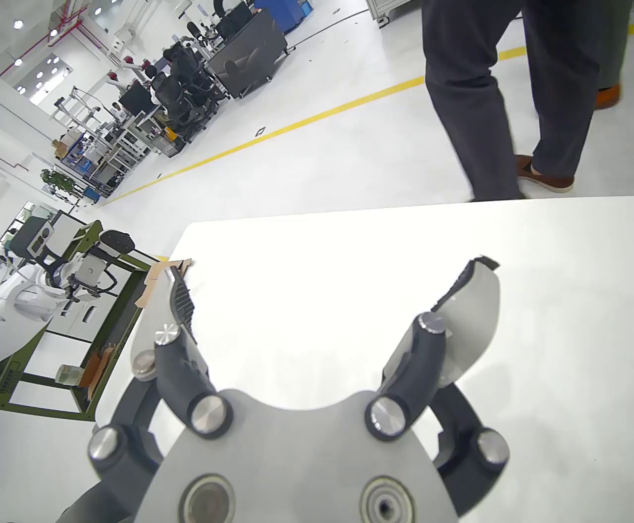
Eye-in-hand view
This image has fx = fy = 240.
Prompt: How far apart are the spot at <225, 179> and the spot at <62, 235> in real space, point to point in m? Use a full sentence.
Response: The vector from the spot at <225, 179> to the spot at <62, 235> has a length of 1.40 meters.

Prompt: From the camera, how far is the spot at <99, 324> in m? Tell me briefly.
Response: The spot at <99, 324> is at a depth of 1.31 meters.

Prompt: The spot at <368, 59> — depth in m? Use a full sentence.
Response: The image puts the spot at <368, 59> at a depth of 2.09 meters.

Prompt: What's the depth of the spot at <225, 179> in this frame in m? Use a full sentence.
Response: The distance from the camera to the spot at <225, 179> is 2.32 meters.

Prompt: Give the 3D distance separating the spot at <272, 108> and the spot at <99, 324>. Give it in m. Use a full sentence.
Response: Taking depth into account, the spot at <272, 108> and the spot at <99, 324> are 2.58 meters apart.

